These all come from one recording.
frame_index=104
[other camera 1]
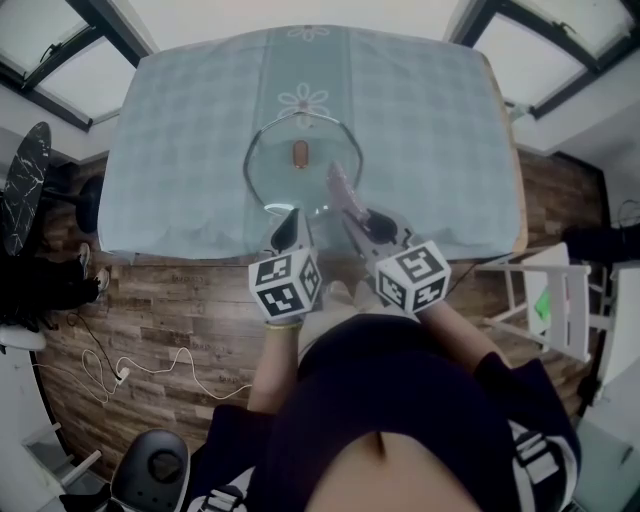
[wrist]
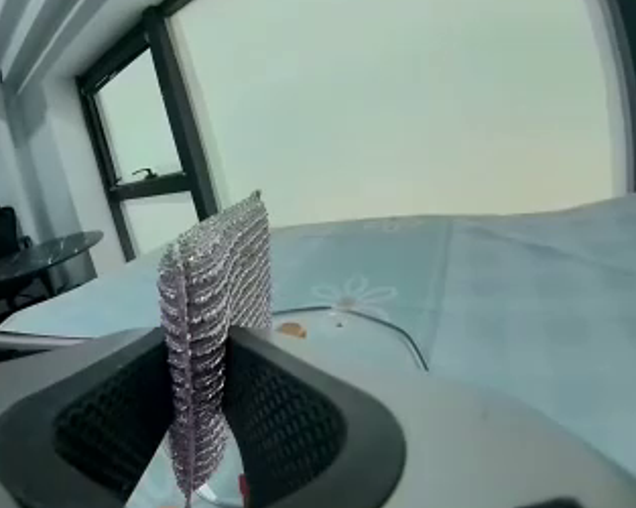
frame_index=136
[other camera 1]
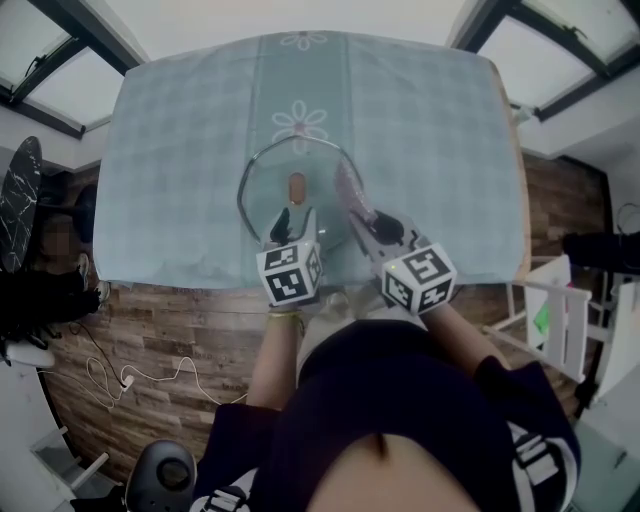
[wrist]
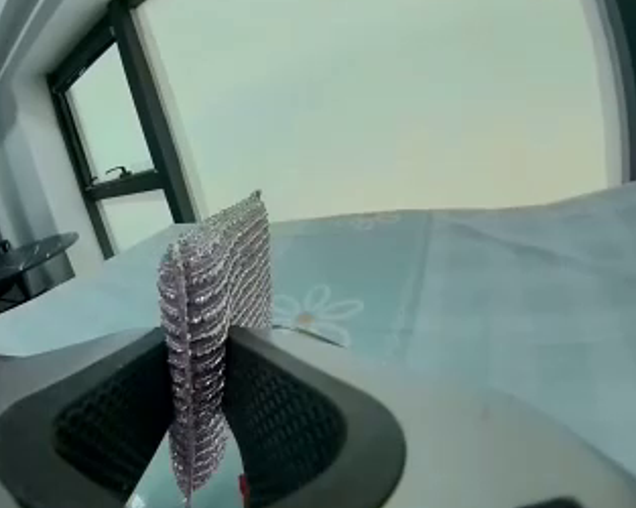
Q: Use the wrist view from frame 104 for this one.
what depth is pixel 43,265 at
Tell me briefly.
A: About 1.079 meters.
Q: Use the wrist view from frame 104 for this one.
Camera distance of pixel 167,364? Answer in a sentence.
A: The camera is 0.090 meters from pixel 167,364.
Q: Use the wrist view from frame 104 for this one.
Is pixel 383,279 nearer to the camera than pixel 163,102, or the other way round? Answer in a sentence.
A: It looks like pixel 383,279 is nearer.
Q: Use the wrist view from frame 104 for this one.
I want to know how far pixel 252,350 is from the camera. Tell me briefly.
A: Depth: 0.090 meters.
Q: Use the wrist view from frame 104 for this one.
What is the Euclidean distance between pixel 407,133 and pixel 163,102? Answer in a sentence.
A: It comes to 1.112 meters.
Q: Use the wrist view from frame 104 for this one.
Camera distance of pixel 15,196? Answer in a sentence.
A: The depth is 1.709 meters.
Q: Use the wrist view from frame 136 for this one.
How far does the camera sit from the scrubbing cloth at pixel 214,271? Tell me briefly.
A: Around 0.085 meters.
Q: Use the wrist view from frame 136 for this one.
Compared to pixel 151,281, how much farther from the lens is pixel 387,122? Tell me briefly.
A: Around 0.314 meters, I think.
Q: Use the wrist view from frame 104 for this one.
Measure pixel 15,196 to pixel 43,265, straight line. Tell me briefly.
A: Just about 1.468 meters.
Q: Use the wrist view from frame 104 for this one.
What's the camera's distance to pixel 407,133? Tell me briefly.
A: Around 1.022 meters.
